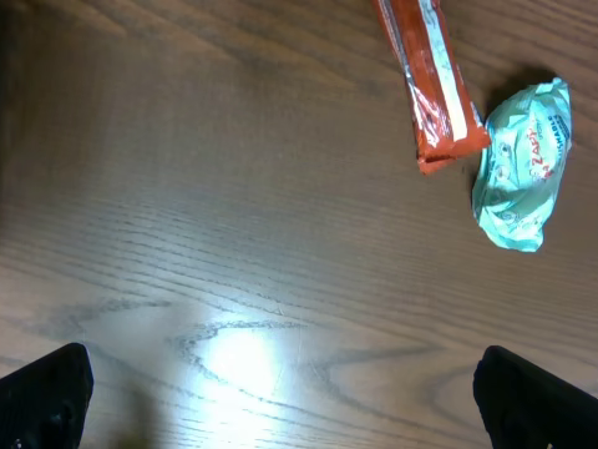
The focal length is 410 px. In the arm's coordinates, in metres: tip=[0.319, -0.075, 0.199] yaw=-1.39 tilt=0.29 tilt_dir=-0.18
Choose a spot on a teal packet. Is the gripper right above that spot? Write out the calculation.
Teal packet: pixel (522, 166)
Where the gripper would land: (248, 218)
Gap right in the picture ≈ 0.185 m
Gap up in the picture ≈ 0.041 m
Picture right, in the arm's axes = (cos(yaw), sin(yaw)) = (cos(-1.39), sin(-1.39)) = (0.180, -0.984)
Picture up, in the arm's axes = (-sin(yaw), cos(yaw)) = (0.984, 0.180)
Move = gap right × picture right + gap up × picture up = 0.185 × (0.180, -0.984) + 0.041 × (0.984, 0.180) = (0.074, -0.175) m
New position = tip + move = (0.319, -0.075) + (0.074, -0.175) = (0.393, -0.250) m
Length of the move = √(0.074² + (-0.175)²) = 0.190 m
Lined up (within 0.02 m)? 0.190 ≥ 0.02, so no
